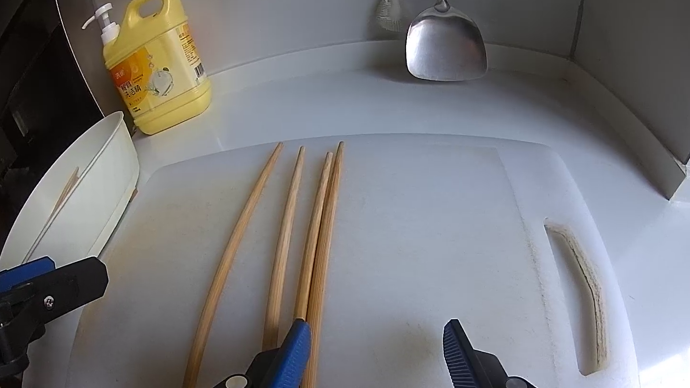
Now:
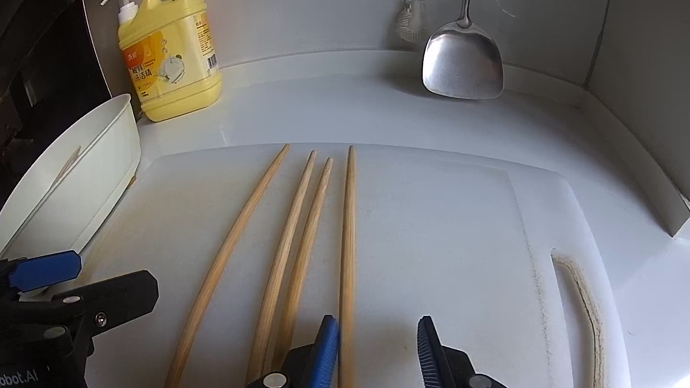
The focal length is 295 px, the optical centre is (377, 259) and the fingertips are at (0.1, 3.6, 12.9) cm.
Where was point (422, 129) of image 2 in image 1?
[411, 115]
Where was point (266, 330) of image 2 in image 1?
[275, 325]
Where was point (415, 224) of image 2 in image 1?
[408, 209]
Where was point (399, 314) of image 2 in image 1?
[400, 305]
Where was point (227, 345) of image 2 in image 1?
[240, 341]
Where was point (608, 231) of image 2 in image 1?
[602, 199]
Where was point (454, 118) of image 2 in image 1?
[441, 101]
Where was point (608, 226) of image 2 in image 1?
[602, 194]
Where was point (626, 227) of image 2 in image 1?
[621, 194]
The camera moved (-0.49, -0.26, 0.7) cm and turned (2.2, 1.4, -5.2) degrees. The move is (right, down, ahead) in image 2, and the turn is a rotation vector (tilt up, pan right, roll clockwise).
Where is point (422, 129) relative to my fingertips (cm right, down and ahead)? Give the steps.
In image 1: (411, 115)
Lens distortion: small
With the camera's turn undone = (411, 115) rotated by (-2.2, -1.4, 5.2) degrees = (415, 132)
Parallax in x = 415 - 422 = -7 px, too small to triangulate
Depth by eye ≈ 25.3 cm
Right of the camera ≈ 4.2 cm
Down from the camera ≈ -12.1 cm
Offset = (right, down, depth) - fingertips = (4.2, -12.1, 25.3) - (0.1, 3.6, 12.9) = (4.1, -15.7, 12.4) cm
Between the fingers? no
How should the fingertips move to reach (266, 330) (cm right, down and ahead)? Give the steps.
In image 1: (275, 325)
Lens distortion: small
With the camera's turn undone = (275, 325) rotated by (-2.2, -1.4, 5.2) degrees = (260, 328)
Parallax in x = 260 - 266 = -6 px, too small to triangulate
Depth by eye ≈ 12.7 cm
Right of the camera ≈ -5.1 cm
Down from the camera ≈ 3.3 cm
Offset = (right, down, depth) - fingertips = (-5.1, 3.3, 12.7) - (0.1, 3.6, 12.9) = (-5.2, -0.3, -0.2) cm
Between the fingers? no
